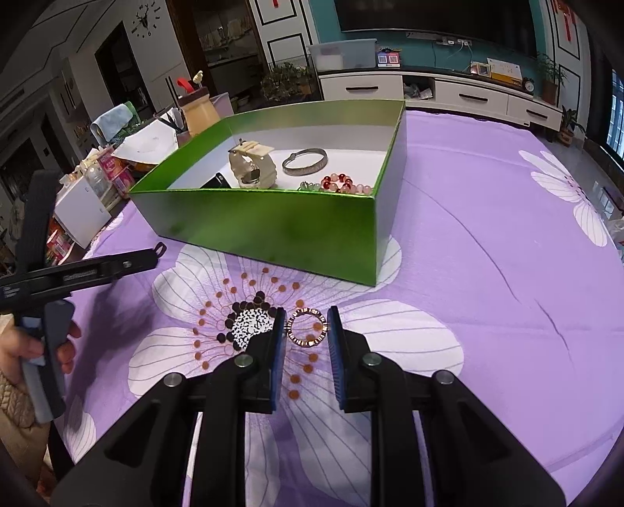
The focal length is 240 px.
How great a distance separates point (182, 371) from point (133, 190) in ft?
0.703

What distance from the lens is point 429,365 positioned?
4.58 inches

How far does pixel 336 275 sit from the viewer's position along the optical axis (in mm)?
168

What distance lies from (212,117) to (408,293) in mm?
436

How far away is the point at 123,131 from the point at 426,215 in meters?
0.757

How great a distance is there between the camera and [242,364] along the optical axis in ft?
0.246

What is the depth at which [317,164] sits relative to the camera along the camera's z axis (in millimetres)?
272

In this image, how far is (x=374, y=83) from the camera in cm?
133.0

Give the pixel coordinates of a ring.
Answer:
(306, 327)

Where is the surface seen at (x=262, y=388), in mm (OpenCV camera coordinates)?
(-15, 44, 68)

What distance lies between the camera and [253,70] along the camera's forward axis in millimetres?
2872

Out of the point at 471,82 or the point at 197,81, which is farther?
the point at 471,82

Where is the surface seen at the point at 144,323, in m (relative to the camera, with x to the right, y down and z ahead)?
(-0.153, 0.065, 0.179)

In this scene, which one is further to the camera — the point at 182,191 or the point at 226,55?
the point at 226,55

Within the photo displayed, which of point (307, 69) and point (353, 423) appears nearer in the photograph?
point (353, 423)

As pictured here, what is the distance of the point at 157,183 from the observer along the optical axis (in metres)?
0.254

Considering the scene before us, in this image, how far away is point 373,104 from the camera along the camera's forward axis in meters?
0.235

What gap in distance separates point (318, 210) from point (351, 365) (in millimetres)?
80

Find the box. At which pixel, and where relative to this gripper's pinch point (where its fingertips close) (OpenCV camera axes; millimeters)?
(273, 222), offset (-23, -56, 21)
